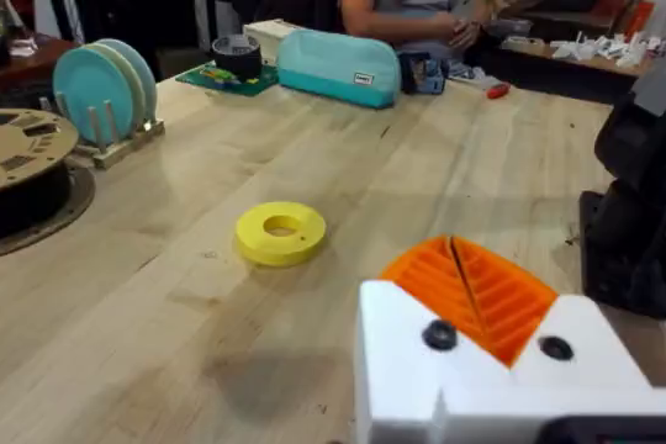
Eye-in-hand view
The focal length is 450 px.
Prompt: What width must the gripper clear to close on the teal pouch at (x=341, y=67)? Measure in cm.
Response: My estimate is 10.1 centimeters.

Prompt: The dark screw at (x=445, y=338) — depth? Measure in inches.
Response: About 4.2 inches.

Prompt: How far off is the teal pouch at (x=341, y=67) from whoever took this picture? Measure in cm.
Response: 76.4 centimeters or so.

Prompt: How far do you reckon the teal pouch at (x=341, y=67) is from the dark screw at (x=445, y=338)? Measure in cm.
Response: They're about 72.2 centimeters apart.

